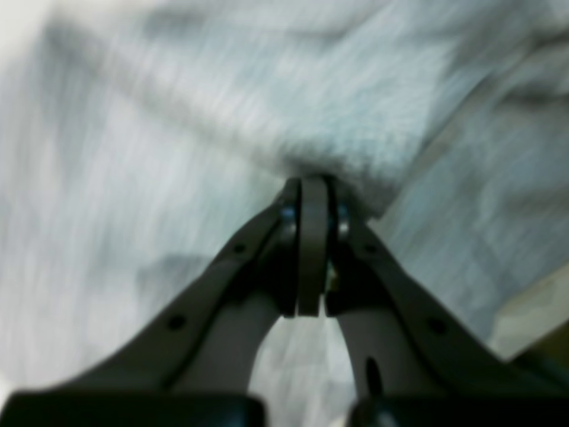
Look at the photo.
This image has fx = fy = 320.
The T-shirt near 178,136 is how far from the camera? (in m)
Approximately 0.155 meters.
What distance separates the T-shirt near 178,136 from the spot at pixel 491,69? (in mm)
About 148 millimeters, straight-line.
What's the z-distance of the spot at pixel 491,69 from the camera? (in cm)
The spot at pixel 491,69 sits about 14.1 centimeters away.
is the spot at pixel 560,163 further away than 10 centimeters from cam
Yes
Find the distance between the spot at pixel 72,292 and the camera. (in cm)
Around 15.3 centimeters.
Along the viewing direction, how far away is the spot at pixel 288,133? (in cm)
The depth is 14.4 centimeters.
